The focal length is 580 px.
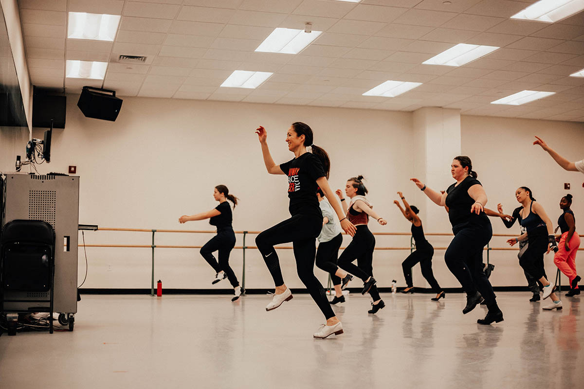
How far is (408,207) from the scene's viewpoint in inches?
333

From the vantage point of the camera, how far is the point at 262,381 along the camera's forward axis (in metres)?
2.69

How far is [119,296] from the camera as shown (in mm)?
8695

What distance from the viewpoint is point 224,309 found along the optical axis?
6422 millimetres

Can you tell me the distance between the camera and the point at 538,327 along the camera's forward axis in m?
4.93

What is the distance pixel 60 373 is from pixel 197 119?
769 centimetres

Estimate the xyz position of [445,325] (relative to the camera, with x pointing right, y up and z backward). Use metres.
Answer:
(1.35, -1.15, -5.12)

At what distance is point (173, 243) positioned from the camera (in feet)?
32.3

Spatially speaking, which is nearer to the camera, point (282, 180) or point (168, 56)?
point (168, 56)

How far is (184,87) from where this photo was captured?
930 cm

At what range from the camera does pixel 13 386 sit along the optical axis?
2535 mm

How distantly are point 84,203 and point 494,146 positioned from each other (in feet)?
25.5

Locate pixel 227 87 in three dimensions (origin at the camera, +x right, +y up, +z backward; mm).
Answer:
(-1034, 1720, -9336)

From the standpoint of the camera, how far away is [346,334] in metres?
4.39

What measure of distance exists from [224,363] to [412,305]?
4.70m

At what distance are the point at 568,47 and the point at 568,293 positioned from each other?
14.0 ft

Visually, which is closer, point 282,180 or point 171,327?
point 171,327

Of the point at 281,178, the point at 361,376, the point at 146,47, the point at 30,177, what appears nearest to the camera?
the point at 361,376

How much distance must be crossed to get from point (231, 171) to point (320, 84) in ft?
7.48

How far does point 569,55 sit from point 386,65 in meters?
2.38

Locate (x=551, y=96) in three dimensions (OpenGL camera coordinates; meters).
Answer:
(4.42, 1.67, -9.93)

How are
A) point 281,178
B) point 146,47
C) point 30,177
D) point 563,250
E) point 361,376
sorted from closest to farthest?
point 361,376 < point 30,177 < point 146,47 < point 563,250 < point 281,178

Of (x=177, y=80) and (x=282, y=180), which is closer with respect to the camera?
(x=177, y=80)
